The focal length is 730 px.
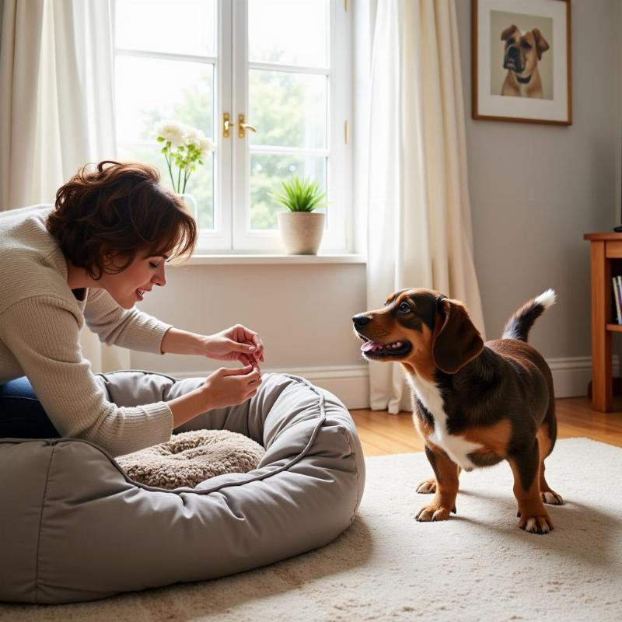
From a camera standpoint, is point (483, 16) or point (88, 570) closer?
point (88, 570)

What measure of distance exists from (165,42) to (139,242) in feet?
7.44

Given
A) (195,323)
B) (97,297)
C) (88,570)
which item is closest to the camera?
(88,570)

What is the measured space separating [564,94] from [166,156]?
219cm

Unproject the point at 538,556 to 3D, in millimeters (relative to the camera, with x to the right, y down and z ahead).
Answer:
(520, 561, 1665)

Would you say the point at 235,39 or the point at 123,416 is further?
the point at 235,39

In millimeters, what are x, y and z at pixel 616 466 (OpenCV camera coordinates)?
(1043, 530, 2490)

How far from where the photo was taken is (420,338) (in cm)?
183

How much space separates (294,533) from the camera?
1.58 m

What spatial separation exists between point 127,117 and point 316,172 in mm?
976

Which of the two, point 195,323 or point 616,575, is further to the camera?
point 195,323

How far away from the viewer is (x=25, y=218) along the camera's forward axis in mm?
1595

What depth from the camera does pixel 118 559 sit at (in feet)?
4.56

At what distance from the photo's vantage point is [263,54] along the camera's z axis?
3623 millimetres

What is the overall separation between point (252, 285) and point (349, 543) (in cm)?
188

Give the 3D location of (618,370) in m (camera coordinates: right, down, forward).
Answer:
(1.76, 0.34, 4.17)

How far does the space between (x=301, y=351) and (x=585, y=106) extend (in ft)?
7.02

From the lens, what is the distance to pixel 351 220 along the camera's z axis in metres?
3.81

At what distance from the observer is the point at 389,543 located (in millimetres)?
1739

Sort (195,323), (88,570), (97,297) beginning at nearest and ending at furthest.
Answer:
(88,570) < (97,297) < (195,323)

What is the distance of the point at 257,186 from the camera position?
364 centimetres

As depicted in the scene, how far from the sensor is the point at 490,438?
71.1 inches

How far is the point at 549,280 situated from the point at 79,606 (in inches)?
128
